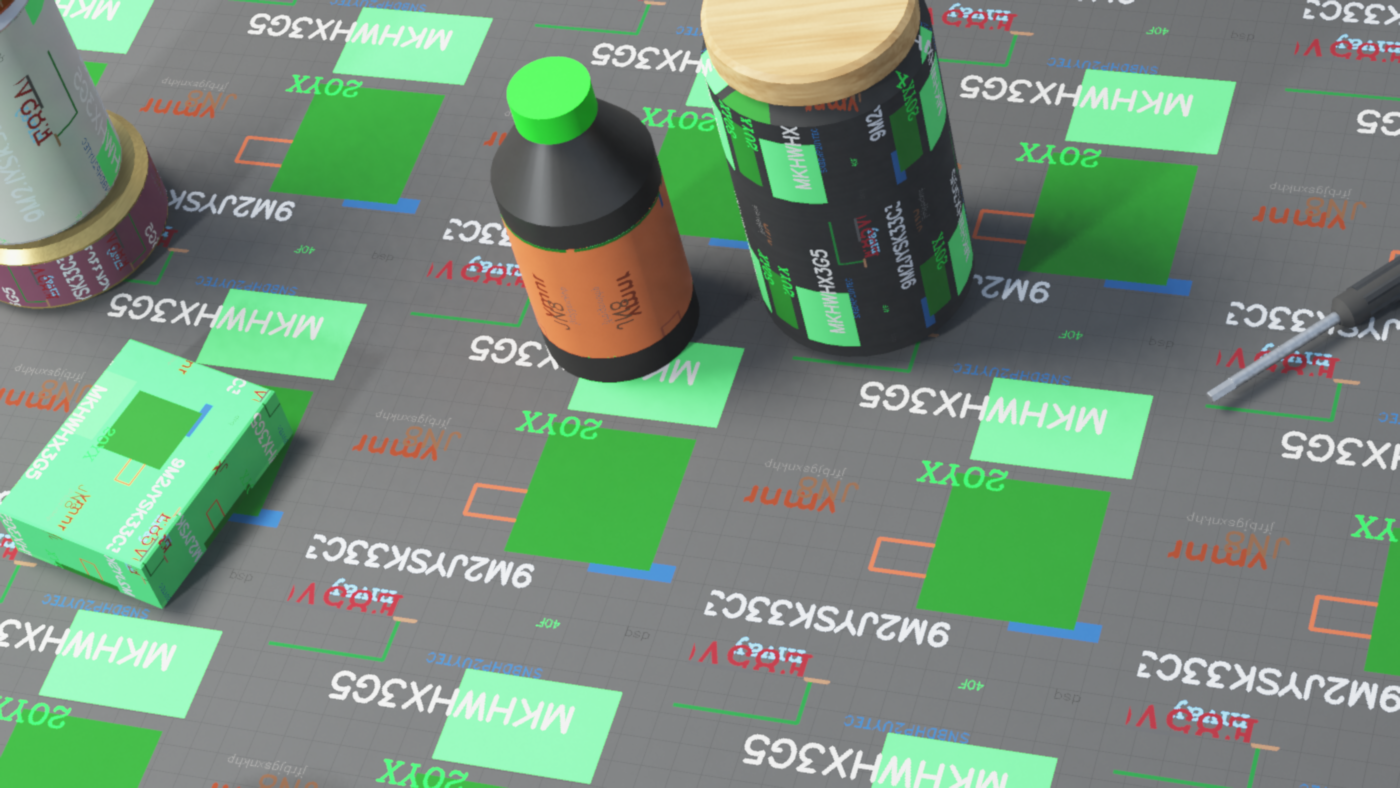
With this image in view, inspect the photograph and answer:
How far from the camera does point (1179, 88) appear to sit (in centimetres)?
129.8

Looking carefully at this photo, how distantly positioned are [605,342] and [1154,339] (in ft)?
0.66

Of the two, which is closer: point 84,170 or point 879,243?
point 879,243

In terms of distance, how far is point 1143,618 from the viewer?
1149 mm

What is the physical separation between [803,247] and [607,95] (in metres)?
0.19

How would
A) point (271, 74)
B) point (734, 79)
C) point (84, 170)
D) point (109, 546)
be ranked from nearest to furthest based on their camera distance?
point (734, 79), point (109, 546), point (84, 170), point (271, 74)

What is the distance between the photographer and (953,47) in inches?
52.51

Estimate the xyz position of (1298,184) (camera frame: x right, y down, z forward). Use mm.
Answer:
(224, -79, 1257)

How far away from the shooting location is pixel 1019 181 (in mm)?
1283

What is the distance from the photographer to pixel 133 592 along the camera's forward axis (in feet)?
4.04

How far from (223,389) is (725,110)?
0.23 metres

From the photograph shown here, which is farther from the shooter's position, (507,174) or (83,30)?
(83,30)

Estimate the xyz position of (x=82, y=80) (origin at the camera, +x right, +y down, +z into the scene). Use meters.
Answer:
(-0.237, -0.120, 1.286)

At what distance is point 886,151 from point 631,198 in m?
0.10

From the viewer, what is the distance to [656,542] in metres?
1.21

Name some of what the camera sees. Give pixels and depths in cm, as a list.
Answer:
- box (145, 472): 123.7 cm

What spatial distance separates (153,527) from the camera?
4.001ft

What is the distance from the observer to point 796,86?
1130mm
